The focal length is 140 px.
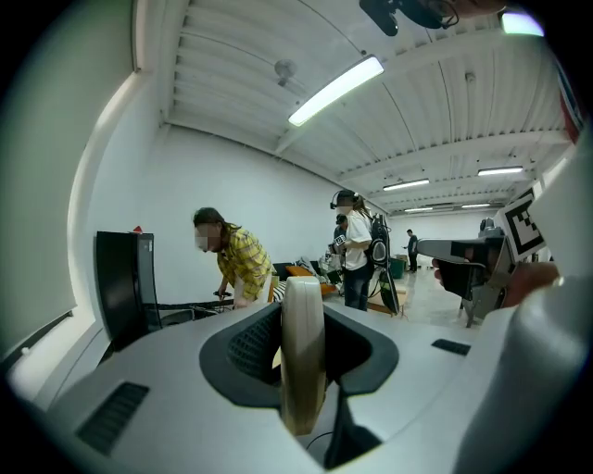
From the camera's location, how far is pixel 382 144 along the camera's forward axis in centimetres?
225.0

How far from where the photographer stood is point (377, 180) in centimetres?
373.6

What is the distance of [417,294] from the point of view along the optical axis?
2.414 meters

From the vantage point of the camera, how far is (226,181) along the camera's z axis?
7.027ft

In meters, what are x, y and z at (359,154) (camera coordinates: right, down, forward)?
(1.412, -1.806, 2.688)

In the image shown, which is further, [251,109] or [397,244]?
[397,244]

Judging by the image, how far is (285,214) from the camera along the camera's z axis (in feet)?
9.433

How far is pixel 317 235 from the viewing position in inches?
134.91

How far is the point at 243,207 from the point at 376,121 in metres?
2.688

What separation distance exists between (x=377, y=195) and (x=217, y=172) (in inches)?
200.36

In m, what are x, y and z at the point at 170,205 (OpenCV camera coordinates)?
(-1.847, -0.452, 1.630)

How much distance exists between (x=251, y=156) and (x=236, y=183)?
0.634 metres

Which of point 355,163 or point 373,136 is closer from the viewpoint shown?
point 373,136

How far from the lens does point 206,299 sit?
6.282 feet

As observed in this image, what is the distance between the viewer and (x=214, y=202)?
204.4 centimetres

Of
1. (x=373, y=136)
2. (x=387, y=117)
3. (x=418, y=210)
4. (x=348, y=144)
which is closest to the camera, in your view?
(x=387, y=117)

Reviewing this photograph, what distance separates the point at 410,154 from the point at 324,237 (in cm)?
281.6

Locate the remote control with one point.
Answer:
(304, 348)
